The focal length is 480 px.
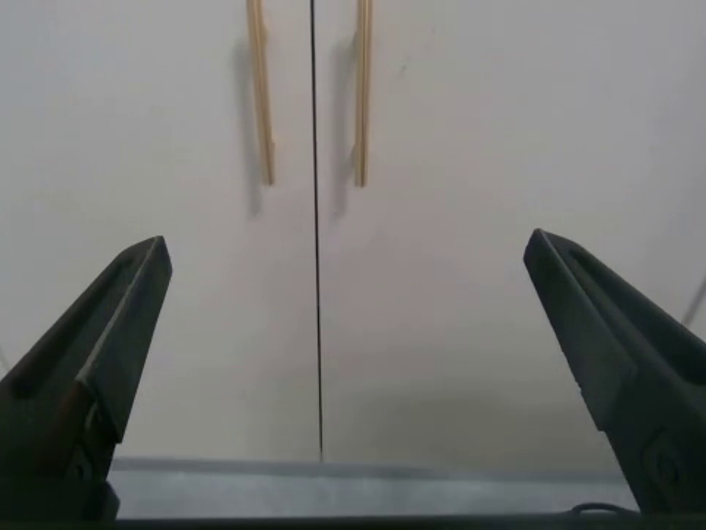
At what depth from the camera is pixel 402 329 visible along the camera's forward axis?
0.552m

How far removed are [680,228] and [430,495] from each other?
53.7cm

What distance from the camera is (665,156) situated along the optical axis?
0.446 metres

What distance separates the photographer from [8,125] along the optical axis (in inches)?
15.40

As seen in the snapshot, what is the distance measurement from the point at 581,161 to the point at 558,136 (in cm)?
3.5

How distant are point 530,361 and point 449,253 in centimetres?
19.6

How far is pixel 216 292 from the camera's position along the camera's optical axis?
19.92 inches

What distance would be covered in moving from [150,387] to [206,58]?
0.410 metres

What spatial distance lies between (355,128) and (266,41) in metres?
0.099

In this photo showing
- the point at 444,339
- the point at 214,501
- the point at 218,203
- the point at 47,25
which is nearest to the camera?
the point at 47,25

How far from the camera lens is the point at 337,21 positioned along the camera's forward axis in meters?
0.364

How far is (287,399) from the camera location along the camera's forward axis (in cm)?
61.4

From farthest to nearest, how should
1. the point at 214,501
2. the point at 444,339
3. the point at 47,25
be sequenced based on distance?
the point at 214,501 → the point at 444,339 → the point at 47,25

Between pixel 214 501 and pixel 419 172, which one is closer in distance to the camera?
pixel 419 172

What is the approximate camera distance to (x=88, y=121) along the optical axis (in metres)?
0.394

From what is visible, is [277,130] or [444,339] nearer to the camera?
[277,130]

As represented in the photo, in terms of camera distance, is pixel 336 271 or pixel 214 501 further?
pixel 214 501

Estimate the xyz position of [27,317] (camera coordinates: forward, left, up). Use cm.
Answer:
(51.0, 36.8, -5.9)

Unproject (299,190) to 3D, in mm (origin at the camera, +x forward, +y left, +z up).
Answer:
(444, 51, 68)

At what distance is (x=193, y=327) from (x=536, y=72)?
1.377ft

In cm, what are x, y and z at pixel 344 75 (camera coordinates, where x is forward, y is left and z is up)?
(38.9, 0.8, 15.2)

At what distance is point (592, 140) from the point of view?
0.433 meters

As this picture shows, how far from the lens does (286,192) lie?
44.3cm
